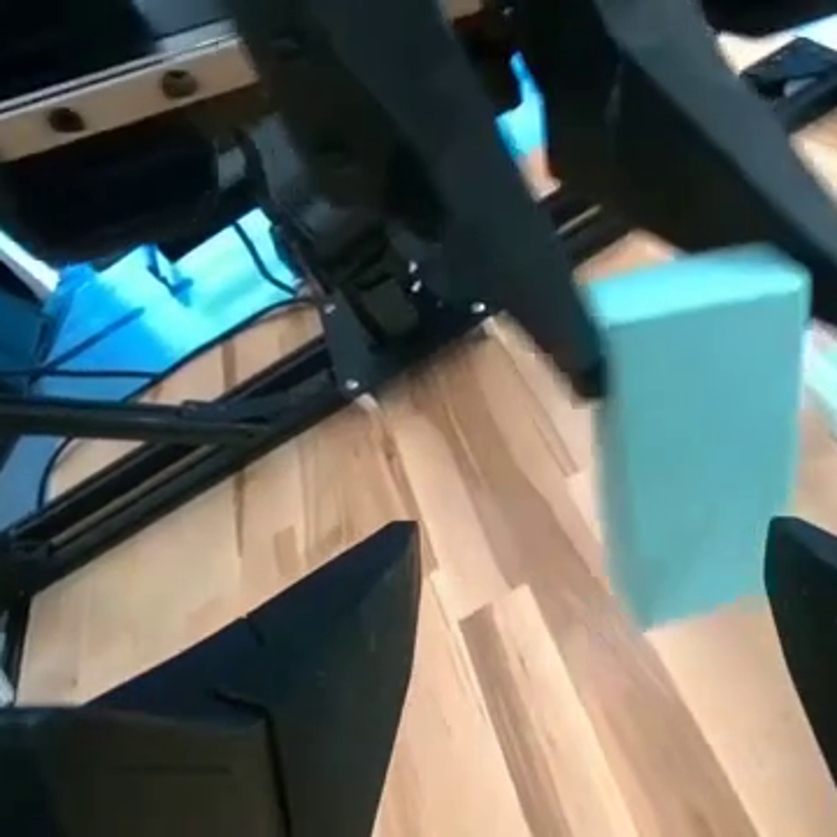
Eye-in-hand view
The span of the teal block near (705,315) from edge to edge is 31 millimeters.
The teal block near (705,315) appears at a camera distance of 109 millimeters.
